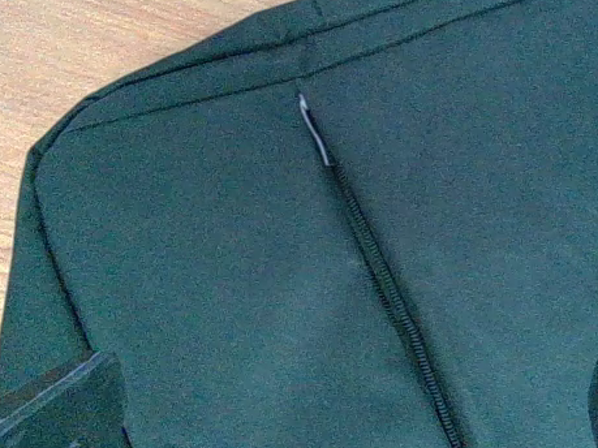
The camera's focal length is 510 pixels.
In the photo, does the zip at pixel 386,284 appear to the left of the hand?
No.

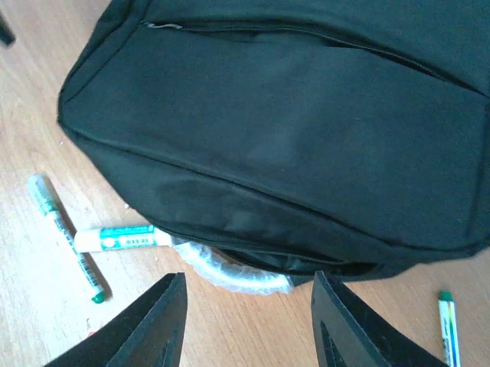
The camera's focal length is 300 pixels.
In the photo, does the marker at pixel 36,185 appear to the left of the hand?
Yes.

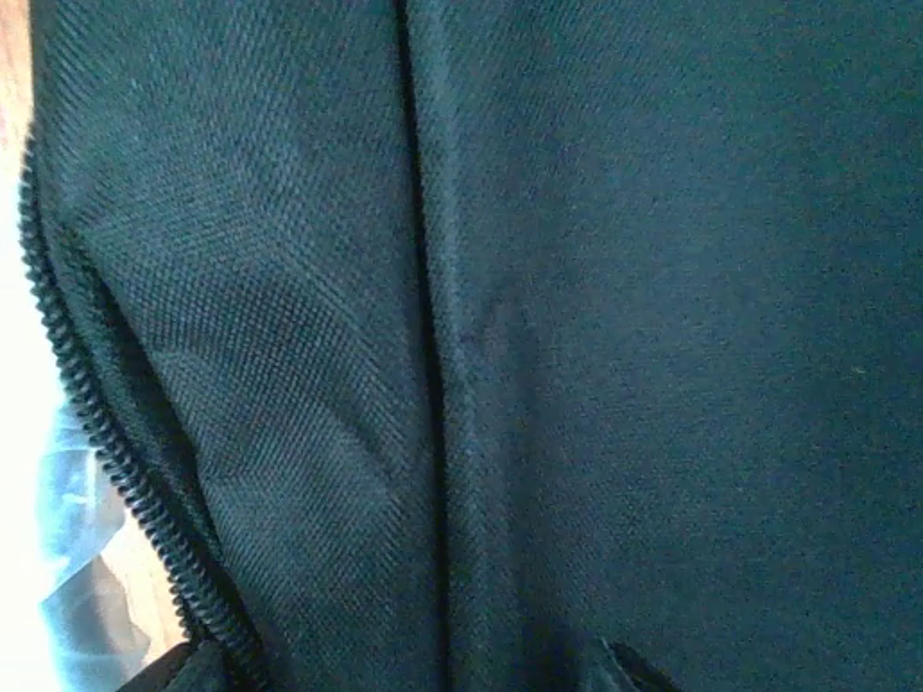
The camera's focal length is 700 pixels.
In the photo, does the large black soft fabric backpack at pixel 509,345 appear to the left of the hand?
No.

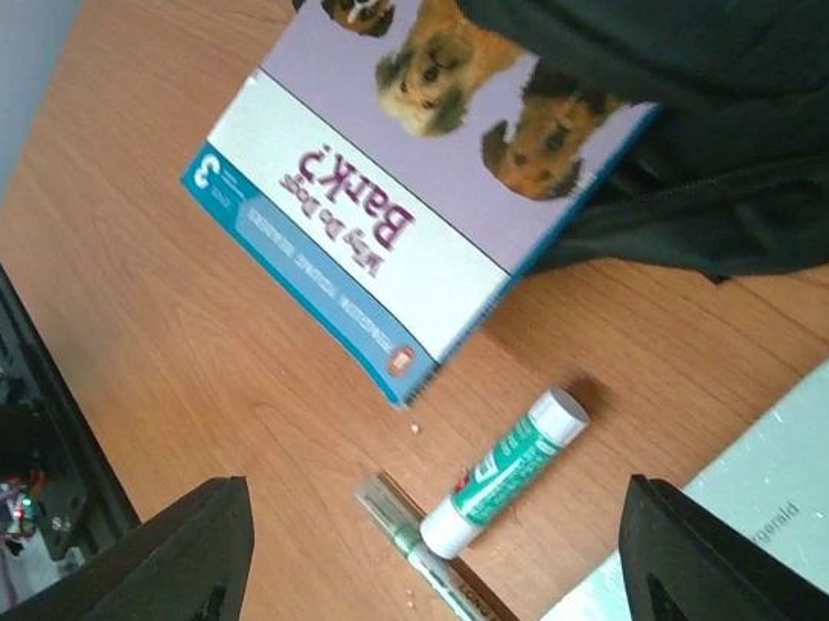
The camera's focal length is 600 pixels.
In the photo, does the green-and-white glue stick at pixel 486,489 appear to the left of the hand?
No.

